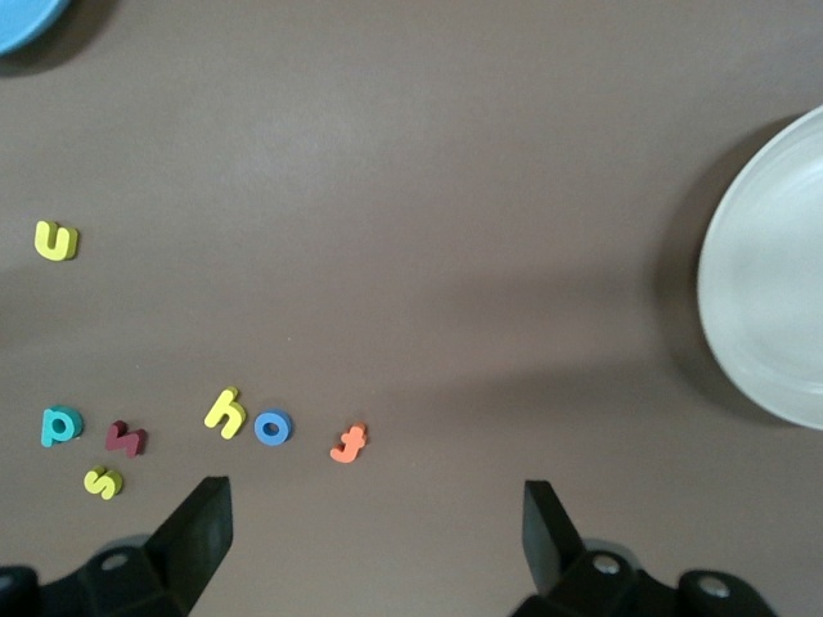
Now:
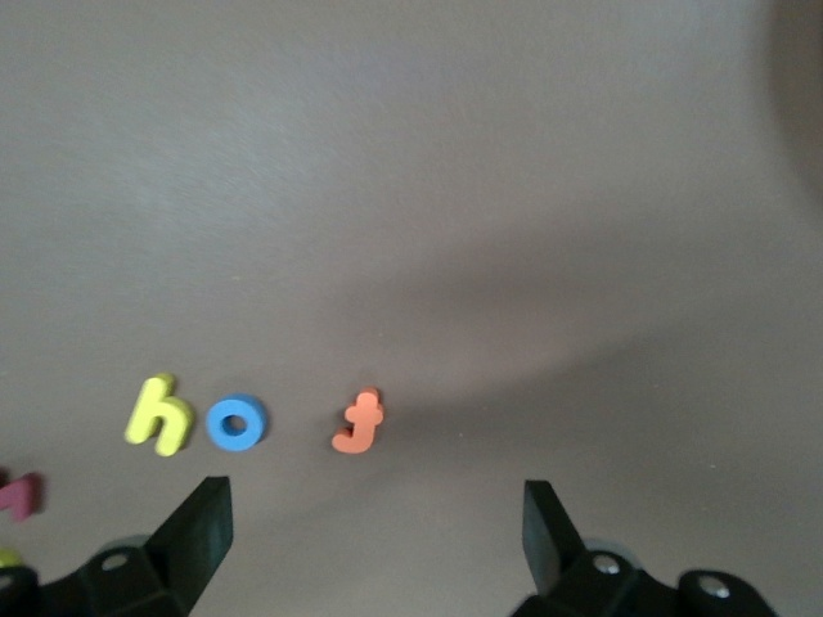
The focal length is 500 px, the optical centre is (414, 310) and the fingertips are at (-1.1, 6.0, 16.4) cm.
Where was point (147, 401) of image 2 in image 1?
[220, 403]
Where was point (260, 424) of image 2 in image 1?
[287, 431]
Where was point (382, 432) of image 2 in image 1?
[364, 452]
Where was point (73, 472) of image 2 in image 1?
[169, 434]
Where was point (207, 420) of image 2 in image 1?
[254, 423]
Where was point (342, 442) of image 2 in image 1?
[336, 454]
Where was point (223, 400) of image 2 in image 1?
[266, 412]
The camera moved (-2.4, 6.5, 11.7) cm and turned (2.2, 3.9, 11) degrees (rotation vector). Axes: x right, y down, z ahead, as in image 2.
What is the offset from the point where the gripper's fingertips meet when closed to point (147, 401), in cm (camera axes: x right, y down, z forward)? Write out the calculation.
In image 1: (220, 403)
Lens distortion: small
Corrected for the turn = (220, 403) rotated by (-2.2, -3.9, -11) degrees = (202, 466)
Parallax in y = 466 - 401 = 65 px
Pixels from centre = 466 - 310 = 156 px
Depth = (focal length * move down - pixels from centre * move ahead) / parallax = (500 * 6.5 - 156 * 11.7) / 65 = (3250 - 1825.2) / 65 = 1424.8 / 65 = 21.9 cm
Right of the camera: about -11.9 cm
Down from the camera: about 4.0 cm
From the fingertips = (right, down, depth) - fingertips = (-11.9, 4.0, 21.9) - (-1.1, 6.0, 16.4) = (-10.8, -2.0, 5.5) cm
Would the fingertips close on that exact spot? no
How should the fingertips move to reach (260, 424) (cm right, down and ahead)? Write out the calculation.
In image 1: (287, 431)
Lens distortion: small
Corrected for the turn = (287, 431) rotated by (-2.2, -3.9, -11) degrees = (277, 480)
Parallax in y = 480 - 424 = 56 px
Pixels from centre = 480 - 310 = 170 px
Depth = (focal length * move down - pixels from centre * move ahead) / parallax = (500 * 6.5 - 170 * 11.7) / 56 = (3250 - 1989) / 56 = 1261 / 56 = 22.5 cm
Right of the camera = (x - centre x) * depth / focal length = (260 - 414) * 22.5 / 500 = -6.9 cm
Down from the camera = (y - centre y) * depth / focal length = (424 - 310) * 22.5 / 500 = 5.1 cm
From the fingertips = (right, down, depth) - fingertips = (-6.9, 5.1, 22.5) - (-1.1, 6.0, 16.4) = (-5.8, -0.9, 6.1) cm
Would the fingertips close on that exact spot? no
